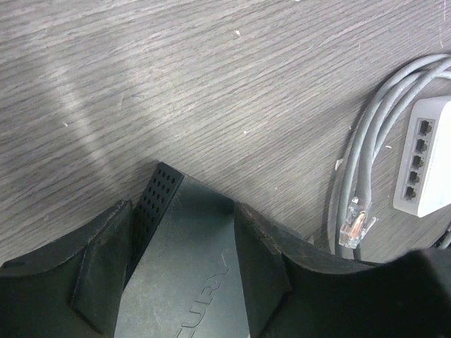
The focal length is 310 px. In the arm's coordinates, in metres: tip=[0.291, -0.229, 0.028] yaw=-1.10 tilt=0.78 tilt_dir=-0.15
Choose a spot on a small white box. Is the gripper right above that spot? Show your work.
Small white box: pixel (443, 117)
Going straight down, the gripper lands at: (182, 207)
Error right in the picture: about 0.234 m
Error up in the picture: about 0.035 m
Picture right, in the arm's axes = (cos(yaw), sin(yaw)) = (cos(-1.10), sin(-1.10)) = (0.454, -0.891)
Picture up, in the arm's axes = (-sin(yaw), cos(yaw)) = (0.891, 0.454)
Move = error right * picture right + error up * picture up = 0.234 * (0.454, -0.891) + 0.035 * (0.891, 0.454) = (0.137, -0.193) m
New position = tip + move = (0.291, -0.229) + (0.137, -0.193) = (0.428, -0.422) m
Length of the move = sqrt(0.137^2 + (-0.193)^2) = 0.237 m
Lined up (within 0.02 m)? 0.237 >= 0.02, so no
